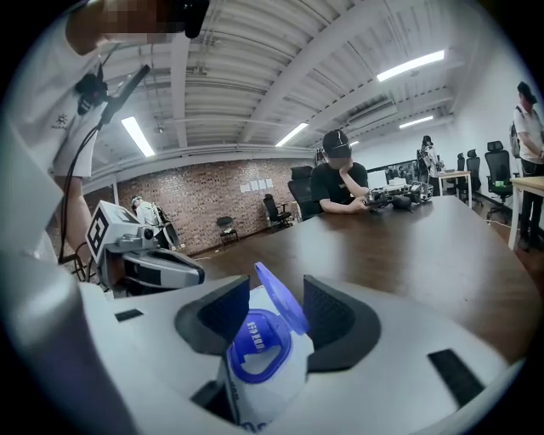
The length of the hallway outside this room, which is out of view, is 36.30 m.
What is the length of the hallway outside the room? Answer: The hallway outside the room is 36.30 m long.
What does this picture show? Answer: A gripper holds a white container with an open blue lid near a dark table, in a large room with office chairs and several people.
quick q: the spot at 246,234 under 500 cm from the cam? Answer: Yes
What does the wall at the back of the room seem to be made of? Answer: The back wall seems to be made of brick.
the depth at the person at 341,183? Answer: Roughly 87 cm from the viewpoint.
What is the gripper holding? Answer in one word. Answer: Bottle
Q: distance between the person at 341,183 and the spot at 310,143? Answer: Around 457 cm, point to point.
